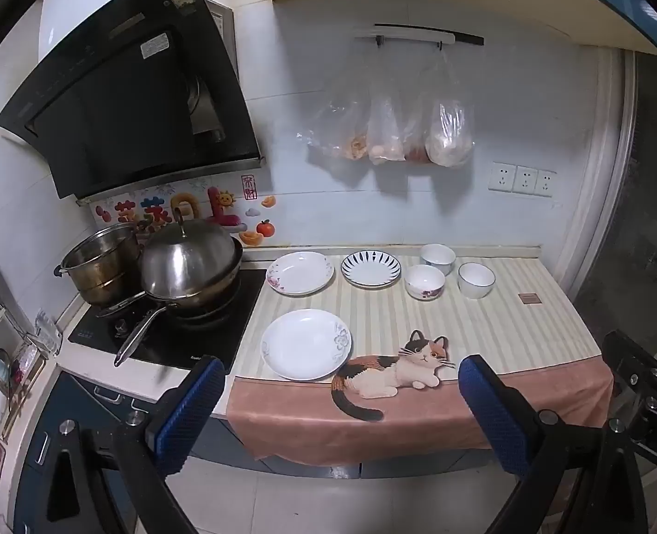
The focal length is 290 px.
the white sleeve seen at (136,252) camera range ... Not in the image.
depth to the spot at (263,359) ... 26.2 inches.
